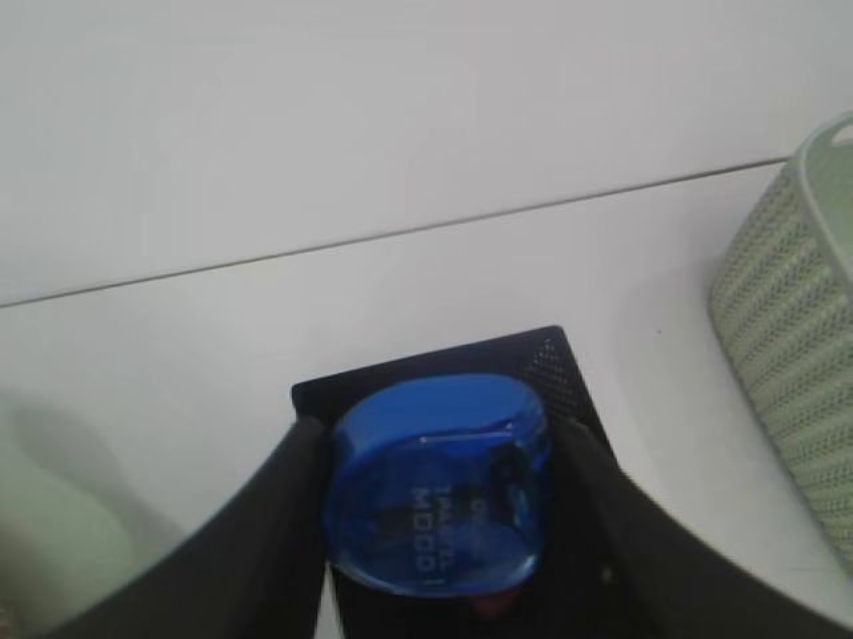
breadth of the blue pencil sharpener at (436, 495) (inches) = 1.4
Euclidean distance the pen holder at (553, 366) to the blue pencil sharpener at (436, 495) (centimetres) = 6.8
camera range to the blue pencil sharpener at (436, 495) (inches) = 4.0
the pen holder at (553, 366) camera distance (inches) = 6.4
